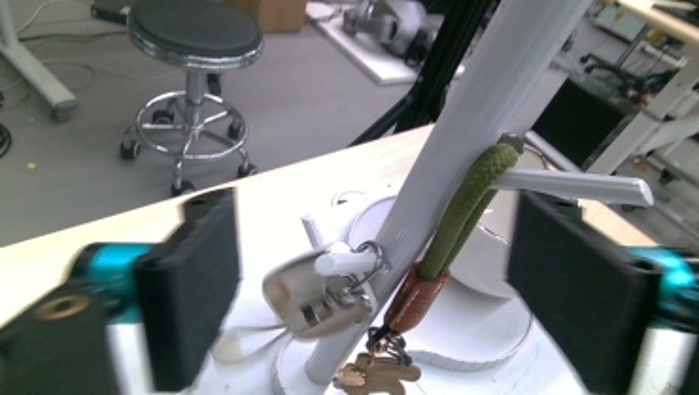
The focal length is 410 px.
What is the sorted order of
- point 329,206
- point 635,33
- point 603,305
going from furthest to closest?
point 635,33 > point 329,206 > point 603,305

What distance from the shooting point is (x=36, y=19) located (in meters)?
1.556

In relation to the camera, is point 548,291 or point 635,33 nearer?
point 548,291

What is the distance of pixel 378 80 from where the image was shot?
2.019 m

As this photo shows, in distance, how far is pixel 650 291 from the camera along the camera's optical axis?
6.9 cm

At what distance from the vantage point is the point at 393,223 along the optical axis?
0.161m

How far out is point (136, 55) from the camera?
1.581 metres

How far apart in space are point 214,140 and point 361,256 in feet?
4.079

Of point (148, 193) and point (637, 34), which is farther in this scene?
point (637, 34)

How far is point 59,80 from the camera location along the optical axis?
134.5 cm

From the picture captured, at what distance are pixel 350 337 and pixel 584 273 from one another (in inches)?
5.64

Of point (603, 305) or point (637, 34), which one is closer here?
point (603, 305)

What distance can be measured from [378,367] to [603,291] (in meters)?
0.163

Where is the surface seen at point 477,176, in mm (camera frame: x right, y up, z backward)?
(40, 7, -131)

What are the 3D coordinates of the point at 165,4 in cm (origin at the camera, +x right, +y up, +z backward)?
(-45.3, 47.4, -98.6)

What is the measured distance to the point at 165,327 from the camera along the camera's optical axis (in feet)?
0.224

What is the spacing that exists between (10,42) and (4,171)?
1.713 feet

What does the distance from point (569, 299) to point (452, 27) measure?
1291mm

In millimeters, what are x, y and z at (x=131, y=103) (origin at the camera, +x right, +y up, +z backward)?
(-749, 324, -1374)

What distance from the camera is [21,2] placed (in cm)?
160.9

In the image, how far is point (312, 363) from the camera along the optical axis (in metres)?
0.242

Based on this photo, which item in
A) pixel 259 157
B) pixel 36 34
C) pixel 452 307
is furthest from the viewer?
pixel 36 34

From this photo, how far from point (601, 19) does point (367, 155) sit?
4.823 metres
